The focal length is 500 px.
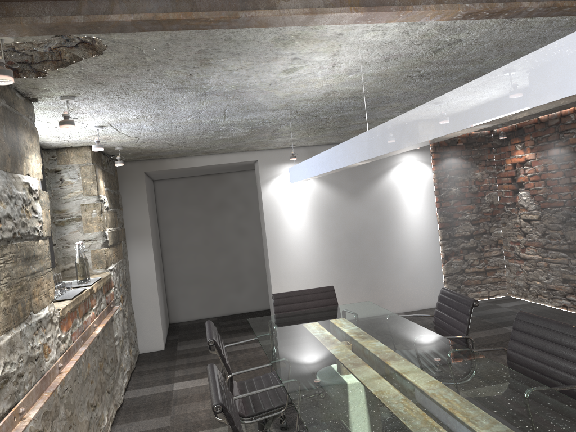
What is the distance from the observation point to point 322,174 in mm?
2814

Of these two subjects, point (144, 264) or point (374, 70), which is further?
point (144, 264)

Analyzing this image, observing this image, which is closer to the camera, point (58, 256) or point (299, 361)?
point (299, 361)

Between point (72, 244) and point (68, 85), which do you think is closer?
point (68, 85)

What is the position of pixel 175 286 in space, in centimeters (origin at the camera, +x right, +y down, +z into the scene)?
(-158, 98, 698)

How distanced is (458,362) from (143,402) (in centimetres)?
283

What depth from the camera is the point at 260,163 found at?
583cm

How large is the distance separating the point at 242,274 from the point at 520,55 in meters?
5.13

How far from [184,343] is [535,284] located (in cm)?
378

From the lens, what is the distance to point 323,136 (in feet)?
17.1

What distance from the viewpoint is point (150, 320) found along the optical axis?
5.59m

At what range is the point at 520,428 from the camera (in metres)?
1.56

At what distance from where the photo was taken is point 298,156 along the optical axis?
5.92 metres

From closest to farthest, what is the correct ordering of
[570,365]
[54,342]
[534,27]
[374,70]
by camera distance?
1. [570,365]
2. [534,27]
3. [54,342]
4. [374,70]

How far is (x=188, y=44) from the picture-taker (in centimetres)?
197

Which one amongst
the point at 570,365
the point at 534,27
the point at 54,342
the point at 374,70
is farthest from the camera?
the point at 374,70

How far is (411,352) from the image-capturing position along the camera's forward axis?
7.86ft

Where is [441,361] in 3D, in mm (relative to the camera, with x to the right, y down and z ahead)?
(684, 651, 2226)

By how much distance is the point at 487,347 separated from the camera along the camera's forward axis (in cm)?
452

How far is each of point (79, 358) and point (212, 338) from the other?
736mm

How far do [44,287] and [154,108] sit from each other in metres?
1.24

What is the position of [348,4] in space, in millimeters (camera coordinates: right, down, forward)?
(196, -685, 1618)

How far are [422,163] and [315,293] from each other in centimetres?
316
